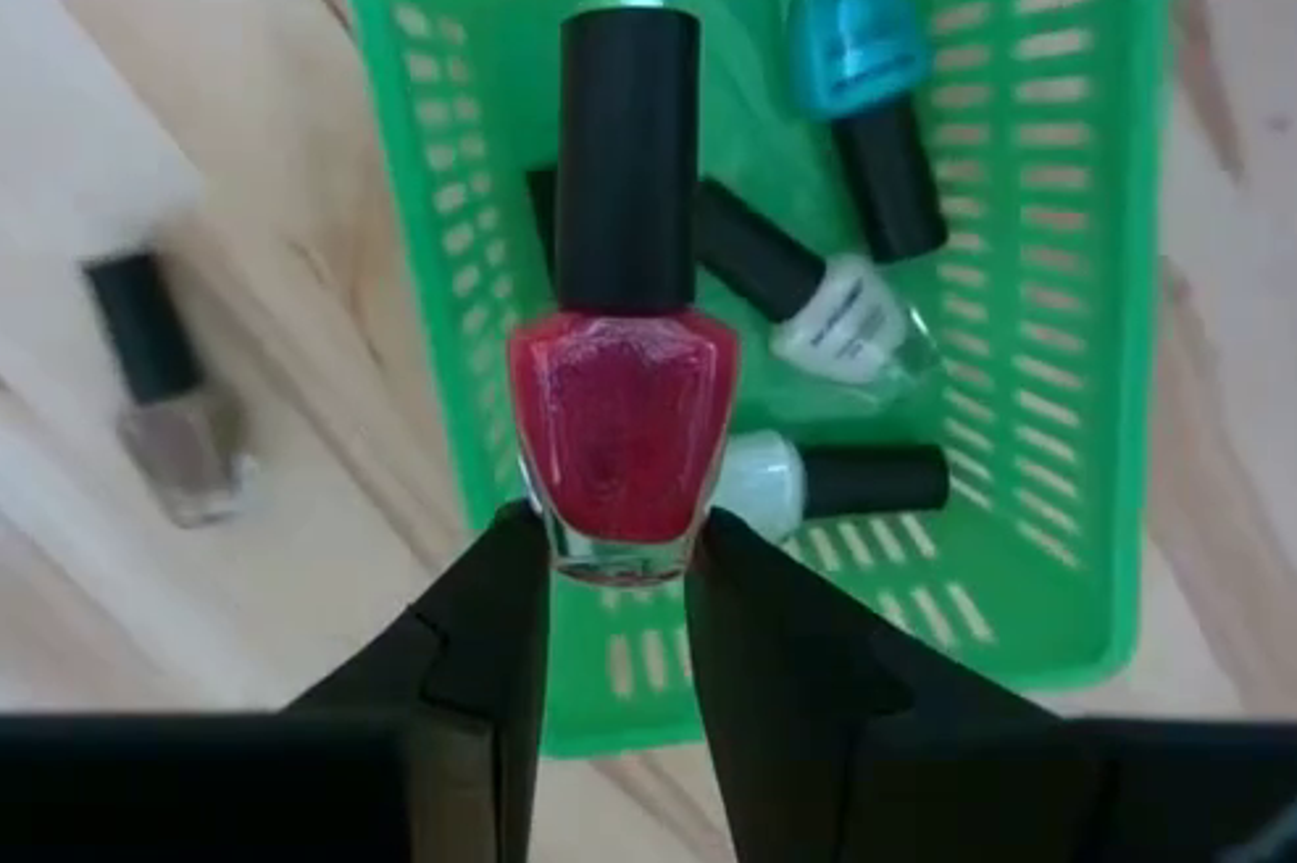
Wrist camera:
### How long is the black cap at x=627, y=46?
1.2 inches

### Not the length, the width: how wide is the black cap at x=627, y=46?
0.6 inches

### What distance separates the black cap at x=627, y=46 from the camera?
3.4 inches

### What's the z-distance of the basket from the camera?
6.6 inches

